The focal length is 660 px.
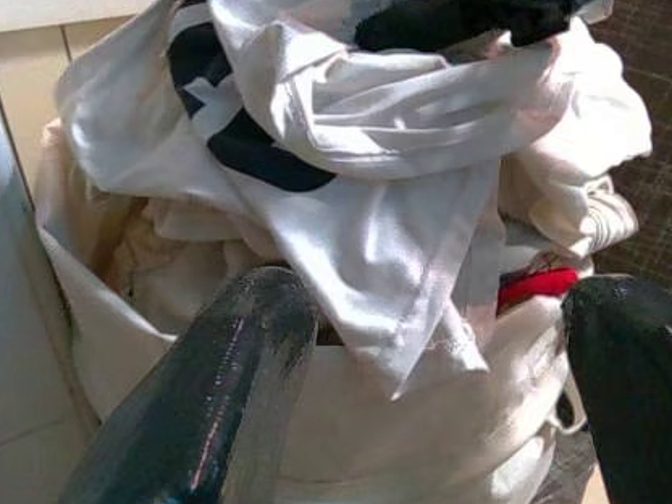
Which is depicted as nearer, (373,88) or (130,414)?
(130,414)

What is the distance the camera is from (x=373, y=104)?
28.1cm

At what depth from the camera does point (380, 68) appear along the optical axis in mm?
284

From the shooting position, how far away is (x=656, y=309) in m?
0.079

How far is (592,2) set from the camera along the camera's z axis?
0.258 metres

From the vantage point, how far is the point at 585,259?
0.384 meters

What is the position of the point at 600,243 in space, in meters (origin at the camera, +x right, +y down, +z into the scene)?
(0.157, -0.005, 0.380)

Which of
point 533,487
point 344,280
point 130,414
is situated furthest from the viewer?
point 533,487

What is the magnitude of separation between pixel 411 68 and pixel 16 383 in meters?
0.298

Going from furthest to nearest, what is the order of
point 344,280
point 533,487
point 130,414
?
point 533,487 > point 344,280 > point 130,414

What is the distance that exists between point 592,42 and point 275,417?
15.07 inches

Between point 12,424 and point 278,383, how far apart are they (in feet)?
1.303

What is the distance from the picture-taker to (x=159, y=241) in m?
0.370

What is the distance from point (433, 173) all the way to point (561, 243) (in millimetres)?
111

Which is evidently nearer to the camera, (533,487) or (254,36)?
(254,36)

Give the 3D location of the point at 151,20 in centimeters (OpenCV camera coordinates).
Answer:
(-9.8, -12.4, 35.3)

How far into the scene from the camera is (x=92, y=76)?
35.4 centimetres

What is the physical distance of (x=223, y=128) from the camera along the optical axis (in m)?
0.296

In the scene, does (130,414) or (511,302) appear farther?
(511,302)

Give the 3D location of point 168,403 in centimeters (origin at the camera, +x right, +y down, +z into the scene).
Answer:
(-1.6, 1.5, 6.6)

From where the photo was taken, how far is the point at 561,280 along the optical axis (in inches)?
14.22

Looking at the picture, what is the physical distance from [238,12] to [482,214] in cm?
15.2

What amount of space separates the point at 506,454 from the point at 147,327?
0.720ft
